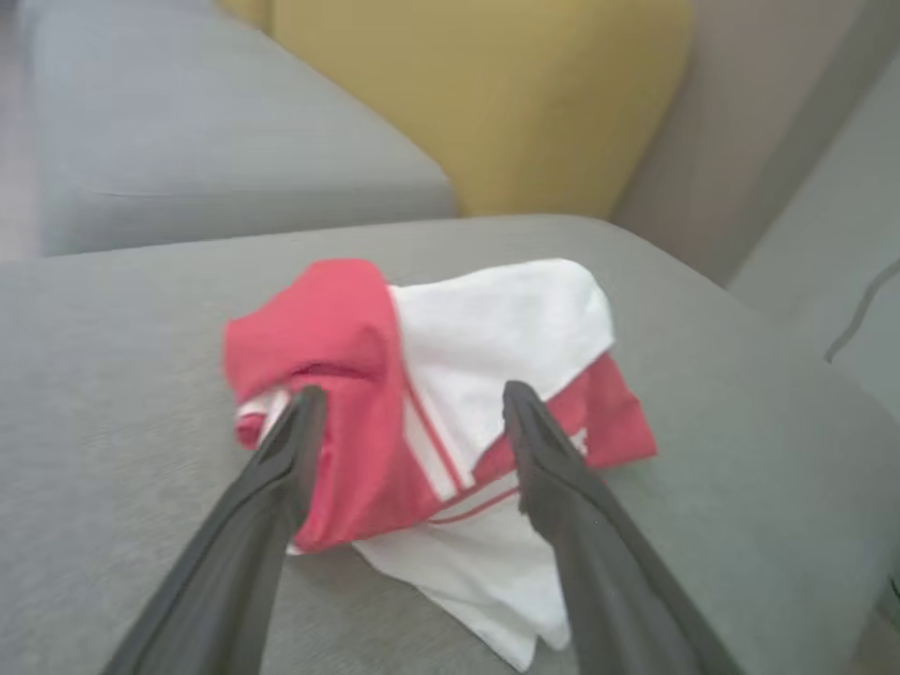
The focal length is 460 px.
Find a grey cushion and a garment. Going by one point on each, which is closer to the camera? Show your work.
Grey cushion: pixel (30, 457), depth: about 20.4 cm
Garment: pixel (413, 352), depth: about 18.2 cm
Comparison: 18.2 < 20.4
Closer: garment
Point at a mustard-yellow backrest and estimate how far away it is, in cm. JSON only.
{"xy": [526, 85], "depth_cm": 65.8}
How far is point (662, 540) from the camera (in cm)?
25.6
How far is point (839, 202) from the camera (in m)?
0.786
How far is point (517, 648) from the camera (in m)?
0.193
